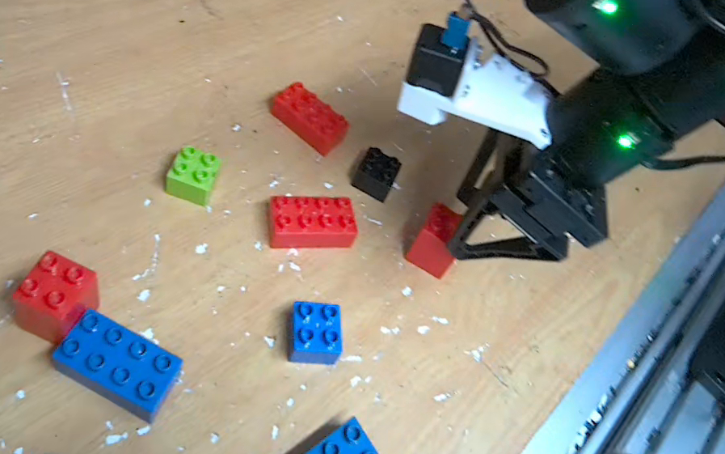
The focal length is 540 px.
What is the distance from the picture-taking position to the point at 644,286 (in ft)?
1.673

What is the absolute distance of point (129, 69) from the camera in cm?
44.1

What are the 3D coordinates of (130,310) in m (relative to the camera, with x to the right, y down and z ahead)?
(-0.147, 0.048, 0.338)

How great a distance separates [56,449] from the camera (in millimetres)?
288

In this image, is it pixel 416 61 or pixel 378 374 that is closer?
pixel 416 61

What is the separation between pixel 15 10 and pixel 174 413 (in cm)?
35.6

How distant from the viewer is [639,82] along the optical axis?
28.4 cm

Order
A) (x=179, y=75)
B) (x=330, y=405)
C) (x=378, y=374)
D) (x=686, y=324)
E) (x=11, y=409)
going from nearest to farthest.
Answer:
(x=11, y=409) → (x=330, y=405) → (x=378, y=374) → (x=179, y=75) → (x=686, y=324)

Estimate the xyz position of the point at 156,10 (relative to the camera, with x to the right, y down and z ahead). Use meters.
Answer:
(-0.199, -0.195, 0.491)

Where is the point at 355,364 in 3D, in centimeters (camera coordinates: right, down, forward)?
(-0.6, 8.4, 37.4)

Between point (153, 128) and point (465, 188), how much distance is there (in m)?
0.248

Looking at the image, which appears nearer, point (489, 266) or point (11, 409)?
point (11, 409)

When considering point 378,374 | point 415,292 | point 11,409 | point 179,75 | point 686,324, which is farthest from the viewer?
point 686,324

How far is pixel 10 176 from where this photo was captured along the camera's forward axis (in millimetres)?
355

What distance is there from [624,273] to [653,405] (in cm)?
11.4

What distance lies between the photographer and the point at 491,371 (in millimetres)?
409

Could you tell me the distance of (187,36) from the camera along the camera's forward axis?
1.590 ft

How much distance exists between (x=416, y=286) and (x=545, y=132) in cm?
15.2

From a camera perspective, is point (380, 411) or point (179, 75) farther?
point (179, 75)

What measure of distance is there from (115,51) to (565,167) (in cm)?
37.1

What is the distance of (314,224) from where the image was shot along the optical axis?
39.9 cm

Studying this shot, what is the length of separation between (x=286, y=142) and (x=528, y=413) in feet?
0.867

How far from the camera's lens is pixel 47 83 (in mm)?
405
